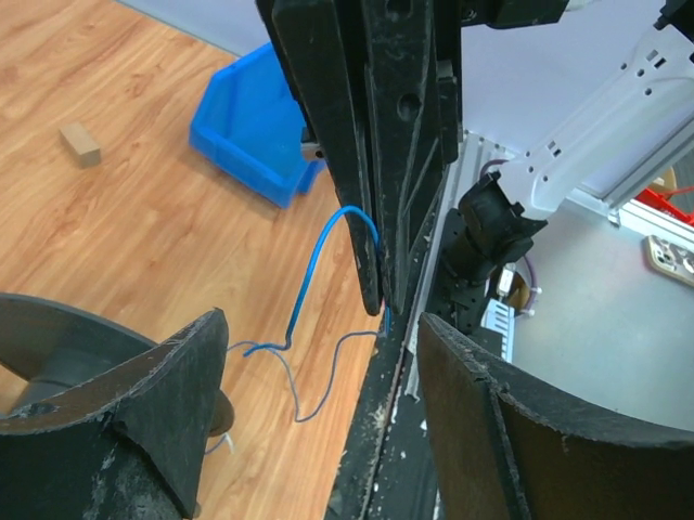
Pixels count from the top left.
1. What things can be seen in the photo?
Wooden tabletop, blue bin, small tan block, blue wire, dark round object, black grippers, white robot arm, phone
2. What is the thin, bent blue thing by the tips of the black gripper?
It is a piece of blue wire or cord.
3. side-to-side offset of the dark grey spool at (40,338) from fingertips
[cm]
18.3 centimeters left
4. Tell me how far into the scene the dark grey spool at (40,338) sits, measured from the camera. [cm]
Around 30.2 centimeters
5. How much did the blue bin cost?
I can't tell the price of the blue bin from a photo.
